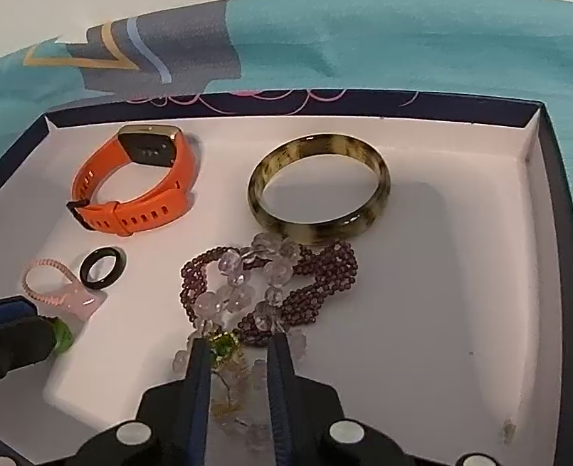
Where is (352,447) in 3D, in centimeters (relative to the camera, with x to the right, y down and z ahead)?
(1.3, 3.9, 7.3)

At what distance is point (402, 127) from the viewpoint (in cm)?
19.0

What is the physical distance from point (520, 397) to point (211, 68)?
0.292 meters

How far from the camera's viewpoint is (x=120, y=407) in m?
0.140

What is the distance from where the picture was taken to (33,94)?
1.269 ft

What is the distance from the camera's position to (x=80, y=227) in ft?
0.692

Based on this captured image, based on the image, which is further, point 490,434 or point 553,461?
point 490,434

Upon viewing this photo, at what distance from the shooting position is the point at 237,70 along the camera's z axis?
0.303 metres

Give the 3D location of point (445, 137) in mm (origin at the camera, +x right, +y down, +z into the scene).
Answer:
(73, -43, 186)

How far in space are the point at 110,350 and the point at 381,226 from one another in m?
0.118

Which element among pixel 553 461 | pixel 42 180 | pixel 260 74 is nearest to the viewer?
pixel 553 461

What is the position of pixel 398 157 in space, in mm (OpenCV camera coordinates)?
(52, -34, 193)

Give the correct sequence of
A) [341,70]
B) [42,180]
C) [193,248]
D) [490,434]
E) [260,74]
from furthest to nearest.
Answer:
[260,74]
[341,70]
[42,180]
[193,248]
[490,434]

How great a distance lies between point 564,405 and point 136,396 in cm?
13.9

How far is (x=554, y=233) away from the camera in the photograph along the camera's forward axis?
134 mm

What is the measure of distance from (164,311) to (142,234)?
0.162ft

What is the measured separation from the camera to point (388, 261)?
0.161 metres

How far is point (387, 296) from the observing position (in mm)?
151

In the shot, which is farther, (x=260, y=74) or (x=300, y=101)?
(x=260, y=74)

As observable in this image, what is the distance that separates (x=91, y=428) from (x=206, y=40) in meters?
0.264

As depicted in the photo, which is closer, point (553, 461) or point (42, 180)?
point (553, 461)

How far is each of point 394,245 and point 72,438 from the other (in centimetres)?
14.2

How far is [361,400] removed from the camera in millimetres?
128
